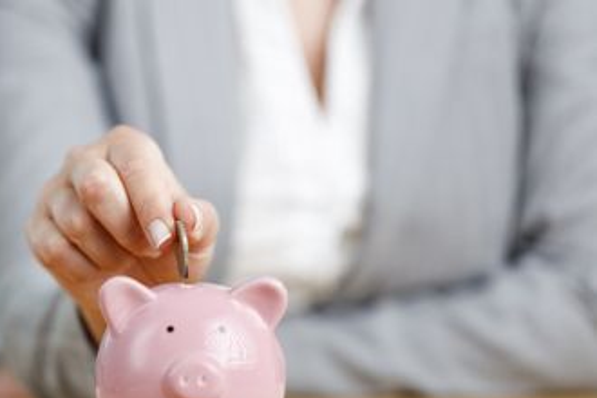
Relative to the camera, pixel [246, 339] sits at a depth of 0.91 metres.
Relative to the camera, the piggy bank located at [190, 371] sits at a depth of 0.89 metres.
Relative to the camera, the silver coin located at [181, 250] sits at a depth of 0.94 metres.
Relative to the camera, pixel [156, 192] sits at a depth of 0.95 metres.
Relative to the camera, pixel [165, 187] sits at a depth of 0.96 metres.
